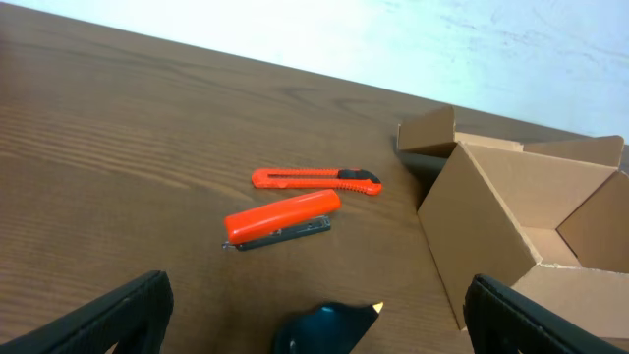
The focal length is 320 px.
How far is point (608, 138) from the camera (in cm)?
34.5
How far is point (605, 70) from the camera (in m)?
0.571
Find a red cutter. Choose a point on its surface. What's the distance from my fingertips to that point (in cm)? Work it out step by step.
Where the fingertips would meet: at (313, 290), depth ≈ 9.5 cm
Red cutter: at (355, 180), depth ≈ 36.1 cm
Ahead = object depth − fingertip depth = 36.1 − 9.5 = 26.6 cm
Right of the fingertips ≈ 4.4 cm
Down from the fingertips ≈ -3.1 cm
Total distance = √(ahead² + right² + down²) = √(26.6² + 4.4² + (-3.1)²) = 27.1 cm
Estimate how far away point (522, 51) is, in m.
0.557
